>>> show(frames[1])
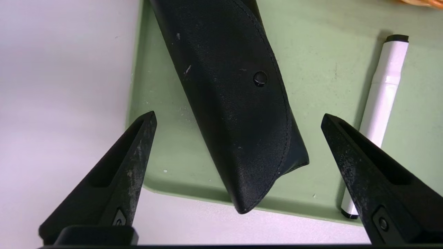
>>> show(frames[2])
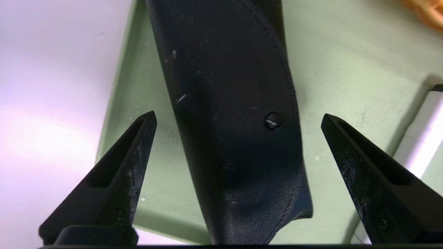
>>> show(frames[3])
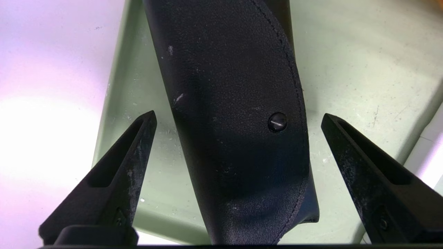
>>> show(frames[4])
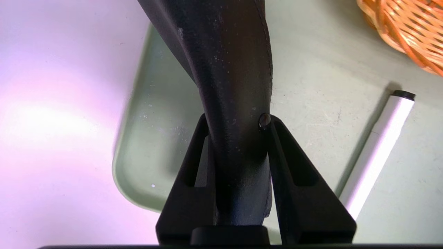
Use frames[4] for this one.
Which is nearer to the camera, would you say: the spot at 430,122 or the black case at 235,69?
the black case at 235,69
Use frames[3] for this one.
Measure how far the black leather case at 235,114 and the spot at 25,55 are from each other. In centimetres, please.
13.8 centimeters
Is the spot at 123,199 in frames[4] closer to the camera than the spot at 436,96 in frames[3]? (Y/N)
N
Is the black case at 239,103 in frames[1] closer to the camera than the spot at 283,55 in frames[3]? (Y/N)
N
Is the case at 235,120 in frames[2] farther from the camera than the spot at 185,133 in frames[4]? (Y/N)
N
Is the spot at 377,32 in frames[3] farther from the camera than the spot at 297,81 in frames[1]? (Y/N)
N
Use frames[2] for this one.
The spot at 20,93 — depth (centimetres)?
14.8 centimeters
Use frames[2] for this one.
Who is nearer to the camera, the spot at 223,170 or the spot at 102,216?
the spot at 102,216
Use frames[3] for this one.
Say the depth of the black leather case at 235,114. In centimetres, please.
10.3 centimeters
